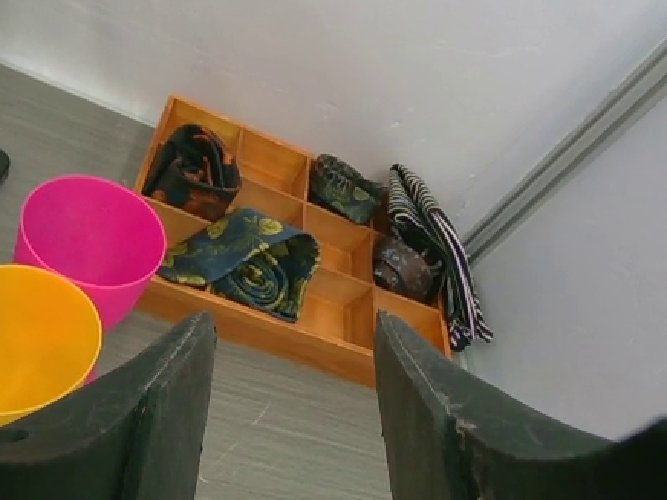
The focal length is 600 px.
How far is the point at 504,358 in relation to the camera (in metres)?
0.727

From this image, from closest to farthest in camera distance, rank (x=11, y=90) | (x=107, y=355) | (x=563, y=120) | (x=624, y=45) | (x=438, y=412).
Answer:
(x=438, y=412)
(x=107, y=355)
(x=11, y=90)
(x=624, y=45)
(x=563, y=120)

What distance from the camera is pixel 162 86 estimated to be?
2.211ft

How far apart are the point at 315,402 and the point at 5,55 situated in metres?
0.498

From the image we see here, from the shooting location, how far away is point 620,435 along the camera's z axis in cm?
55.2

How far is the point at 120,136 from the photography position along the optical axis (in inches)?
25.29

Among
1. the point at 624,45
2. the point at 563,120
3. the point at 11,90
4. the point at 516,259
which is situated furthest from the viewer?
the point at 516,259

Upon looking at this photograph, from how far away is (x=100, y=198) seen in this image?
372mm

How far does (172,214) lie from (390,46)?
29.6 centimetres

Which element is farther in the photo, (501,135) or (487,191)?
(487,191)

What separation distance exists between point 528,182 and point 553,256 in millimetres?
105

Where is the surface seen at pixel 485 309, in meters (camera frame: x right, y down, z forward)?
(0.196, 0.077, 0.790)

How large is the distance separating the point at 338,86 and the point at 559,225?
0.307 m

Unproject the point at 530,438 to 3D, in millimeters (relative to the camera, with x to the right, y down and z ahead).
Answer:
(23, 22, 72)

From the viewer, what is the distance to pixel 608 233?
65.3 cm

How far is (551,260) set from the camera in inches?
28.12

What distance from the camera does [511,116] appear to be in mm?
710

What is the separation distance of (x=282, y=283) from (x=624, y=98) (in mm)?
430

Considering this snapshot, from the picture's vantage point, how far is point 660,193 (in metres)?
0.612

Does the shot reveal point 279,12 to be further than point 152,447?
Yes

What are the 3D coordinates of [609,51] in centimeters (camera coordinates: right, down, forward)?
(29.3, -21.2, 65.3)

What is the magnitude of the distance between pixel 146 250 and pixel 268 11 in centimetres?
34.6
